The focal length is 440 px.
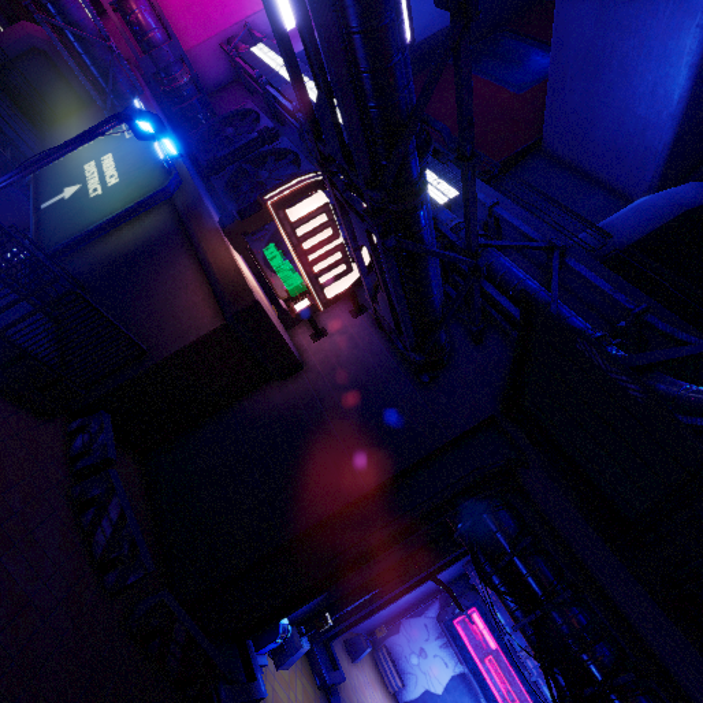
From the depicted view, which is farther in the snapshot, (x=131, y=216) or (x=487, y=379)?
(x=131, y=216)

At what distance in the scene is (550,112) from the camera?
2406 centimetres

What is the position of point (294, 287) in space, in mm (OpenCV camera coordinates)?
(-1896, -2097, 14505)

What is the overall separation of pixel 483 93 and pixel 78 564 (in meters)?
33.7

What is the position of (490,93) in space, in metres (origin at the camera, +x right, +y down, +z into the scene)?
(9.29, -17.28, 29.83)

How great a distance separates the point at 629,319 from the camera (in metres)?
9.77

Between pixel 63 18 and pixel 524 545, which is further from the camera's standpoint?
pixel 63 18

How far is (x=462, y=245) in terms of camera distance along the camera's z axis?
32.9 feet

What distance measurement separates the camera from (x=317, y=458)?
39.1ft

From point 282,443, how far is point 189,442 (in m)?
3.13

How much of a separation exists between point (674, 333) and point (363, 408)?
7360 millimetres

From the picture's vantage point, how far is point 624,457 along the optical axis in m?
8.01

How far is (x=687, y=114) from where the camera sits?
18386mm

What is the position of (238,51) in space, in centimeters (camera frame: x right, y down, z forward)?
(-630, -1669, 2445)

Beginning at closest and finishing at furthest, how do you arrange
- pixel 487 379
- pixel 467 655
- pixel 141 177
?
pixel 487 379 → pixel 141 177 → pixel 467 655

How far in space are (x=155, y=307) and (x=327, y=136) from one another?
756 cm

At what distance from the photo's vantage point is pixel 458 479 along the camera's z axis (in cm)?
1108

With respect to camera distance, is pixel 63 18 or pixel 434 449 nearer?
pixel 434 449

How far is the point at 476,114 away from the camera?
95.0 ft

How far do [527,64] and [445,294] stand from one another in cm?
2778

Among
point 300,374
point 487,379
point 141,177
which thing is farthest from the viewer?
point 141,177

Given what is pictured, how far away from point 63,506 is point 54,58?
77.0 feet

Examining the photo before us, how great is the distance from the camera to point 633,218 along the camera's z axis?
592 inches
